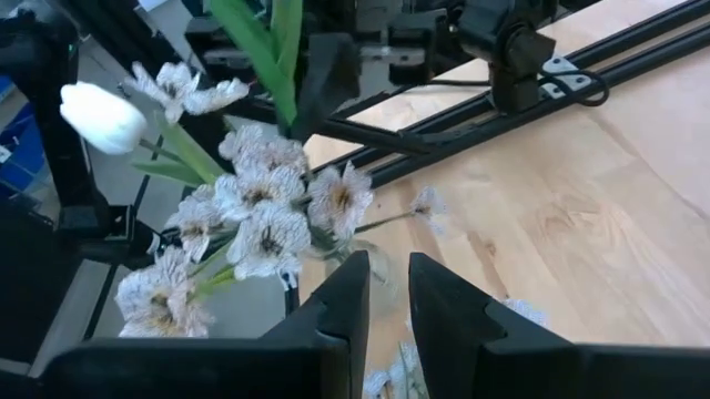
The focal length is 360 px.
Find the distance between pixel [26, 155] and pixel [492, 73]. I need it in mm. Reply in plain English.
The segment joining pixel [26, 155] and pixel [492, 73] has a length of 3768 millimeters.
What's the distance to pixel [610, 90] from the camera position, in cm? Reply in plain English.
The z-distance from the camera to pixel [610, 90] is 45.2 centimeters.
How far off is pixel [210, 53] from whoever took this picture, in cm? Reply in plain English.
The z-distance from the camera to pixel [210, 53] is 26.4 centimeters.
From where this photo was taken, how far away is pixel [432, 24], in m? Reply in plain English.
The depth of pixel [432, 24] is 0.231 meters.
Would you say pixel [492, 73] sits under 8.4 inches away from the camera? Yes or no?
No
